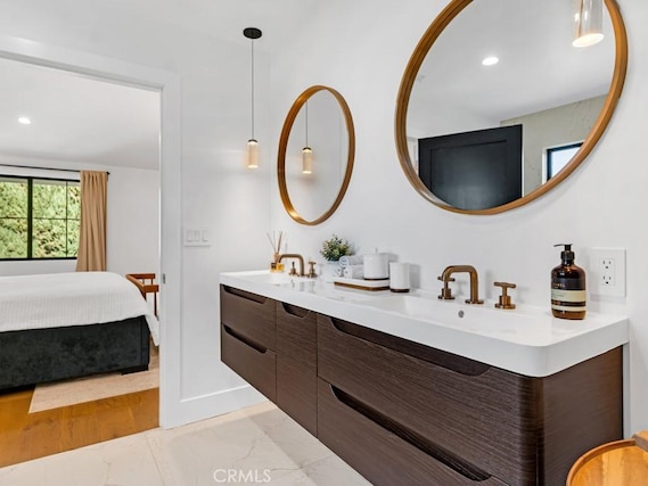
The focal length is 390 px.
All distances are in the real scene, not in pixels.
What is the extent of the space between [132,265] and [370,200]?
573cm

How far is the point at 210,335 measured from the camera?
253 centimetres

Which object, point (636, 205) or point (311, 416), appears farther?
point (311, 416)

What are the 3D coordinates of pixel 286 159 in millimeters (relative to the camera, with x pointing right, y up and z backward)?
(-251, 553, -2600)

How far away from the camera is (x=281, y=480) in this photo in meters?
1.82

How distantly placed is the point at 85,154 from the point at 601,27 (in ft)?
20.0

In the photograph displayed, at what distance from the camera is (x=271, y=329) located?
5.83 ft

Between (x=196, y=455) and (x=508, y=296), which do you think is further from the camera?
(x=196, y=455)

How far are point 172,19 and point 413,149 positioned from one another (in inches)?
67.1

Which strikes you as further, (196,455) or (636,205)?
(196,455)

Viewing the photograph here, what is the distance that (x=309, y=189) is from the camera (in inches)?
94.3

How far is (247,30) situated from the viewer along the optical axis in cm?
244

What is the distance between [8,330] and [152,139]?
2.73 m

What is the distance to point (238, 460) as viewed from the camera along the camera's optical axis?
2.00 m

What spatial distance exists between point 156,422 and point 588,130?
2.67 meters

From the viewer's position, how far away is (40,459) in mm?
2031

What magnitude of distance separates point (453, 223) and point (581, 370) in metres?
0.71

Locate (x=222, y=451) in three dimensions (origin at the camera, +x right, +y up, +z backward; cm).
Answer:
(-54, -112, -209)

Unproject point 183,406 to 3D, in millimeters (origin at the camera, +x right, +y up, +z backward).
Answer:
(-863, -1010, -2398)

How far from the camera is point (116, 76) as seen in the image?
2215mm

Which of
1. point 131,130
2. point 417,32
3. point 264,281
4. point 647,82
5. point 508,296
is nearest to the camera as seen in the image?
point 647,82

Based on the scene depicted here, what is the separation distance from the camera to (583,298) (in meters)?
1.08

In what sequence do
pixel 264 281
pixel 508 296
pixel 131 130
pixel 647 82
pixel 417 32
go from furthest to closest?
1. pixel 131 130
2. pixel 264 281
3. pixel 417 32
4. pixel 508 296
5. pixel 647 82
